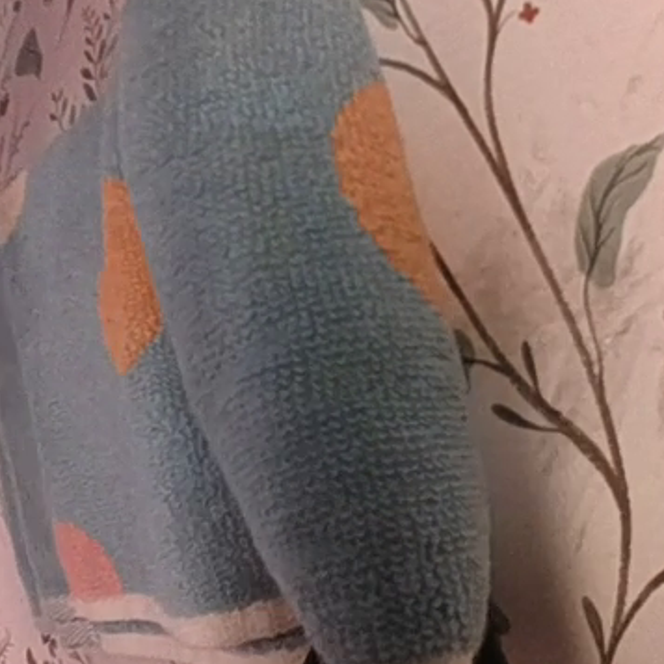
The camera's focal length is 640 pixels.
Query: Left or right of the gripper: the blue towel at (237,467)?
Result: left
